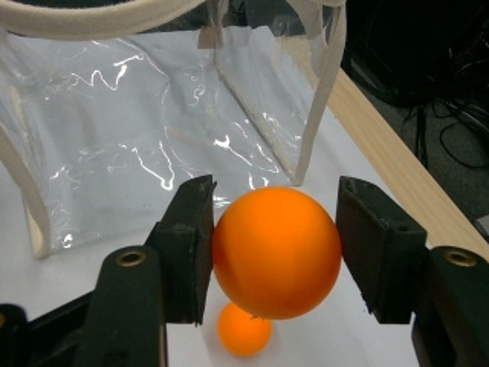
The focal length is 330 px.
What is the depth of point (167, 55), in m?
0.42
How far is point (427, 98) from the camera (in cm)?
153.8
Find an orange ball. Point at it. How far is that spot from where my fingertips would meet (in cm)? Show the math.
Where the fingertips would meet: at (274, 202), depth ≈ 11.2 cm
Orange ball: at (277, 245), depth ≈ 8.3 cm
Ahead = object depth - fingertip depth = 8.3 - 11.2 = -2.9 cm
Right of the fingertips ≈ -0.2 cm
Down from the fingertips ≈ 0.9 cm
Straight-line distance = sqrt(ahead^2 + right^2 + down^2) = sqrt((-2.9)^2 + (-0.2)^2 + 0.9^2) = 3.0 cm
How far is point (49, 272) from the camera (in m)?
0.25
